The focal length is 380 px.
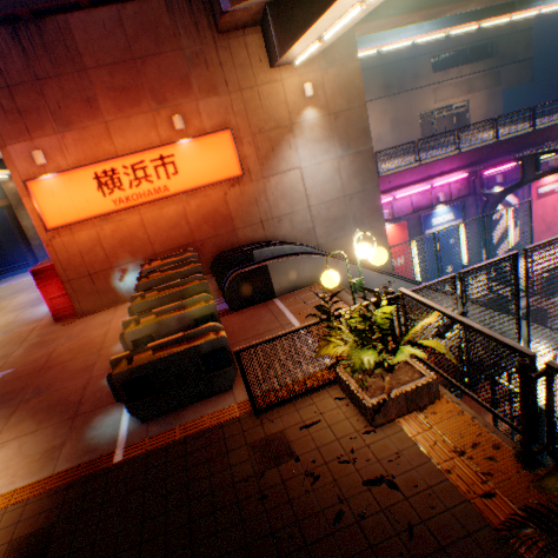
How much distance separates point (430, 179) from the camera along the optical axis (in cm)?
2041

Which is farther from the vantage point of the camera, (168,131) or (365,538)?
(168,131)

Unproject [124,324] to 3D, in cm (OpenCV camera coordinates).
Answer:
(-327, 96, 787)

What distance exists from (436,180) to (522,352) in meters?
18.4

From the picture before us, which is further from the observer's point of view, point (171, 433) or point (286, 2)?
point (286, 2)

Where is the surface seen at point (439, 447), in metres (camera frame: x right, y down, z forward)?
(1.92, 2.03, 4.53)

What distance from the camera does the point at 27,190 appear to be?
11819 millimetres

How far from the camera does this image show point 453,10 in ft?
60.8

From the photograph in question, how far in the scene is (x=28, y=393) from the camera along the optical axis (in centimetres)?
857

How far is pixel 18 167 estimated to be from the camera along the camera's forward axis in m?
11.6

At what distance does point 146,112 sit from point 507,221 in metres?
15.9

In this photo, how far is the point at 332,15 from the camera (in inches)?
343

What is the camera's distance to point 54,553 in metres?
4.44

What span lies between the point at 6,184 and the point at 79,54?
15.7 m

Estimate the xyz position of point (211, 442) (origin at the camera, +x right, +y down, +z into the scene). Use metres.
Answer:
(-1.02, 2.44, 5.60)

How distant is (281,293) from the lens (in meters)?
10.3

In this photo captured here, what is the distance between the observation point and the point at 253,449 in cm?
526

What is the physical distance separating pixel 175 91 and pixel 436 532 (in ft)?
42.9

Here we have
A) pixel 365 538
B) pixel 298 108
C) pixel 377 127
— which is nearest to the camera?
pixel 365 538

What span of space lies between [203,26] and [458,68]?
129 ft

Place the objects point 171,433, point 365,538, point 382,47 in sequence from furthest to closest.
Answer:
point 382,47 > point 171,433 > point 365,538

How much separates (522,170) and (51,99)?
62.2 feet
